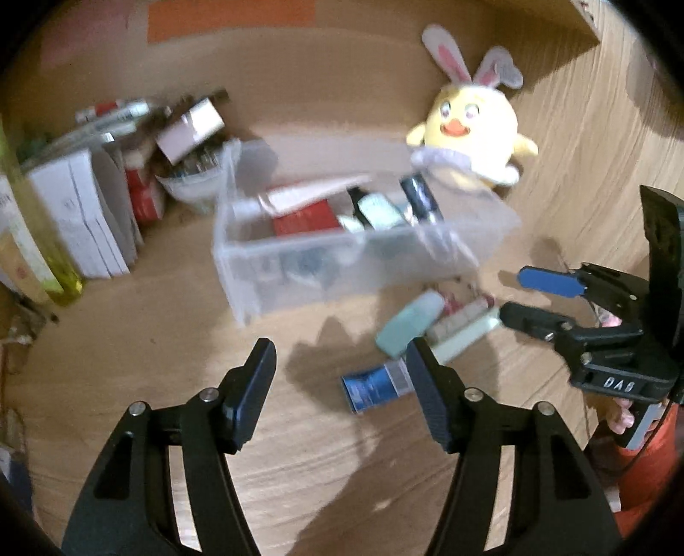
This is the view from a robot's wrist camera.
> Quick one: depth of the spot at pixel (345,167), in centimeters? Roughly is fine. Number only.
29
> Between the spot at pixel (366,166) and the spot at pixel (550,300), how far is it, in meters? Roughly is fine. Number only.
0.28
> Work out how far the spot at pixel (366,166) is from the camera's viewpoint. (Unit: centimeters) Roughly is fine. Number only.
29
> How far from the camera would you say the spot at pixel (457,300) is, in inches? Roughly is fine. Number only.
9
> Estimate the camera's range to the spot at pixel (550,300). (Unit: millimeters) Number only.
243
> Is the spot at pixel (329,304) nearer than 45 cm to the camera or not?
yes
